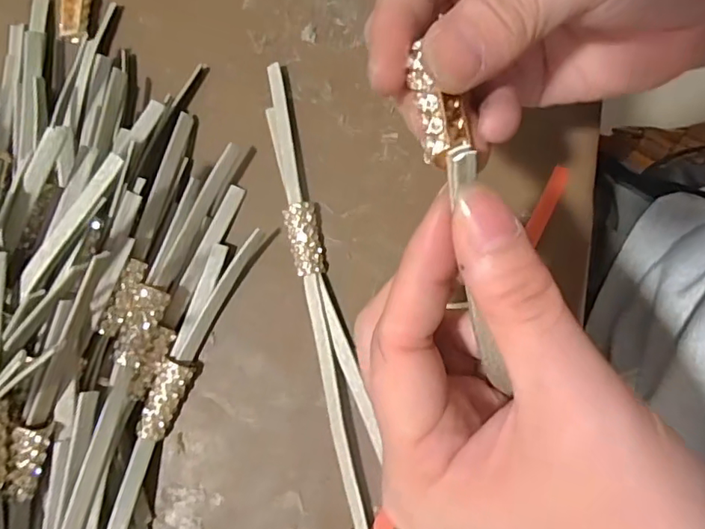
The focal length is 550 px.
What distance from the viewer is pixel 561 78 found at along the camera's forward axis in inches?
7.36

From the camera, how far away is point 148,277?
25.6 cm

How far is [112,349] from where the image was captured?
9.86 inches

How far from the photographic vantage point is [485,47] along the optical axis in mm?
138

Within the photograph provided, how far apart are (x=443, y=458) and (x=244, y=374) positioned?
14.7 centimetres

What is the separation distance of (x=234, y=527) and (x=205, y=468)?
0.094 feet

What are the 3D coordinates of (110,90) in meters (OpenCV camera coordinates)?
(-0.118, -0.085, 0.271)

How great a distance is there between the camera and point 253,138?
284mm

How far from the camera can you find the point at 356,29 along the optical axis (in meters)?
0.29

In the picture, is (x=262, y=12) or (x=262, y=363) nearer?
(x=262, y=363)

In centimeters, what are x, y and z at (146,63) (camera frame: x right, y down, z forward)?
(-11.1, -10.9, 29.8)

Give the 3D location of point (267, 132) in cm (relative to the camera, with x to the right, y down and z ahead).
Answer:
(-4.4, -6.9, 28.4)

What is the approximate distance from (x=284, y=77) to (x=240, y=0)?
55mm

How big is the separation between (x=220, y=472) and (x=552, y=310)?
0.19 metres

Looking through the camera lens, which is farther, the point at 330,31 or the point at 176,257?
the point at 330,31

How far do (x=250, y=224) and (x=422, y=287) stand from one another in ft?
0.51

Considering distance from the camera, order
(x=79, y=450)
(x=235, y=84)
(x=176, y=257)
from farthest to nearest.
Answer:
1. (x=235, y=84)
2. (x=176, y=257)
3. (x=79, y=450)

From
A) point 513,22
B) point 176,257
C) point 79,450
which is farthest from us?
point 176,257

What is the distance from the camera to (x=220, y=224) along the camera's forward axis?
0.906 ft

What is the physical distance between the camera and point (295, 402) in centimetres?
26.3

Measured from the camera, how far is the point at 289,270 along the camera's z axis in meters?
0.27

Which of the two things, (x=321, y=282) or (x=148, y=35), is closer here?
(x=321, y=282)

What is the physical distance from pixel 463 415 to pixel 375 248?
134 millimetres
